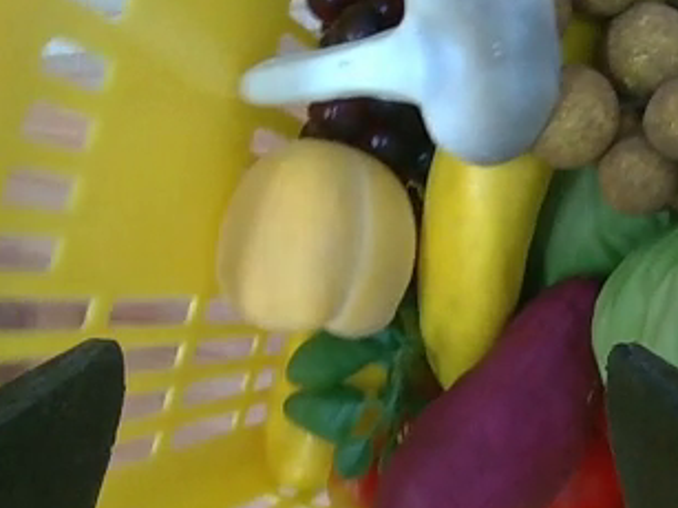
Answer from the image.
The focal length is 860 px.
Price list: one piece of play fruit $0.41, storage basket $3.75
Q1. Compared with the yellow banana @ (475, 261), is the point at (23, 219) farther from the camera? Answer yes or no.
A1. No.

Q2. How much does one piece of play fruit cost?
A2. $0.41

Q3. I'd like the distance from the camera to the white garlic bulb @ (460, 38). Answer in meters. Just the number.
A3. 0.219

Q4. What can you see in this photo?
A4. A yellow basket holds a pale yellow round fruit, a white bulb-shaped item with a stem, dark shiny grape-like fruit, brown round balls, long yellow items, a purple elongated item, green leaves and pale green and red items, with dark gripper fingers at the edges.

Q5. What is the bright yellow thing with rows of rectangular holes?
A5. A plastic basket

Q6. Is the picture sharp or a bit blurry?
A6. It is a bit soft and blurry, with bright light coming in on the left side.

Q7. Work out how far the dark purple fruit @ (482, 469) is from the camera's viewpoint. Answer in meters. Just the number.
A7. 0.251

